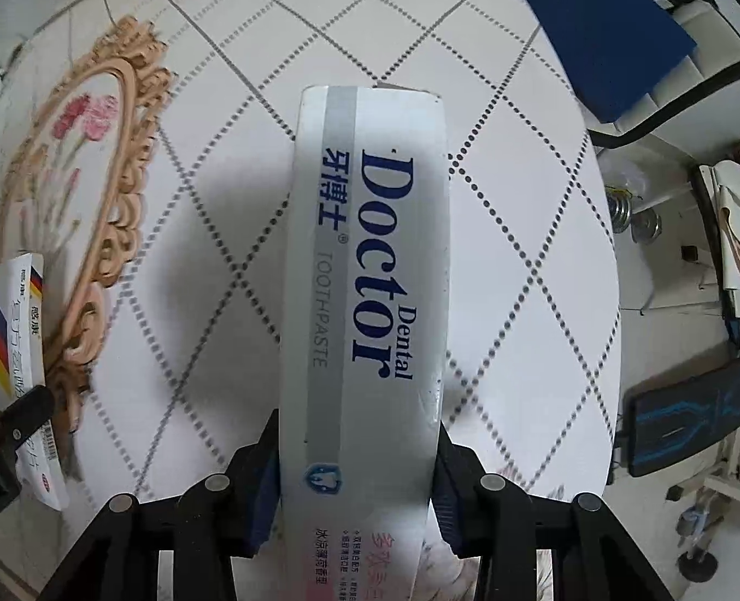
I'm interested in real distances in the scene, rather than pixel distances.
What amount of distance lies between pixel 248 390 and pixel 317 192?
0.077 meters

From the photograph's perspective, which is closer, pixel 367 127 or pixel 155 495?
pixel 367 127

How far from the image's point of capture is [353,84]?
13.1 centimetres

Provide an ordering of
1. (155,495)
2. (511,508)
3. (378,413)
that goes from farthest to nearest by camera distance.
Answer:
1. (155,495)
2. (378,413)
3. (511,508)

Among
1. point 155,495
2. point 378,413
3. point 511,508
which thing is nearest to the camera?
point 511,508

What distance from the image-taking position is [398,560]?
0.078 meters

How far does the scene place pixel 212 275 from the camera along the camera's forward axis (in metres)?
0.121

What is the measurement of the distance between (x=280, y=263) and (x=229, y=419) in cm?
6.3

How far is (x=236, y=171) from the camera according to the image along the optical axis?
0.126 m

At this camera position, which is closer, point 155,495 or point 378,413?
point 378,413

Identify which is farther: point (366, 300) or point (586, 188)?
point (586, 188)

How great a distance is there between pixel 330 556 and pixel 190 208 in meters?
0.139

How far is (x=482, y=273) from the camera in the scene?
0.124 meters

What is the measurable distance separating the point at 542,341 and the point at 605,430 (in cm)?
5.8

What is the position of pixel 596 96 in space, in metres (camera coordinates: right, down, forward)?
(0.433, -0.400, 0.447)

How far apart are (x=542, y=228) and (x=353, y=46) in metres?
0.125

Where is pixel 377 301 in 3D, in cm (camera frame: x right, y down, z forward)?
(0.2, 0.0, 8.1)

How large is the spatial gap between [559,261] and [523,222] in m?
0.022

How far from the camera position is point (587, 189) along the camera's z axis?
12.9cm

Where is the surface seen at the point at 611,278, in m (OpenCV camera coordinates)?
(0.110, -0.013, 0.126)

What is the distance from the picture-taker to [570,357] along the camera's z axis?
0.121 m

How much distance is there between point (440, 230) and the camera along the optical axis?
0.083 meters

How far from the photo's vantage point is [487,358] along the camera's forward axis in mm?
121
